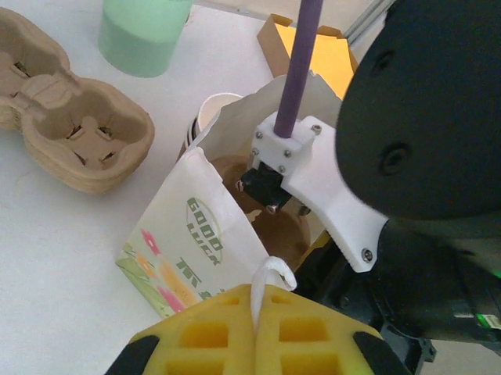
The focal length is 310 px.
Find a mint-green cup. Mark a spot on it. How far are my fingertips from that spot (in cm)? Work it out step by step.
Where the fingertips would meet: pixel (256, 301), depth ≈ 9.4 cm
Mint-green cup: pixel (145, 35), depth ≈ 38.9 cm
Ahead = object depth - fingertip depth = 38.9 - 9.4 = 29.5 cm
Right of the fingertips ≈ -13.6 cm
Down from the fingertips ≈ -22.8 cm
Total distance = √(ahead² + right² + down²) = √(29.5² + (-13.6)² + (-22.8)²) = 39.7 cm
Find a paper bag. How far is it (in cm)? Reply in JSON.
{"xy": [184, 235], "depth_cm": 17.7}
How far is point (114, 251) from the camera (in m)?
0.34
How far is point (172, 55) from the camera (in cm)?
49.9
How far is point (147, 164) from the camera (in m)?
0.40
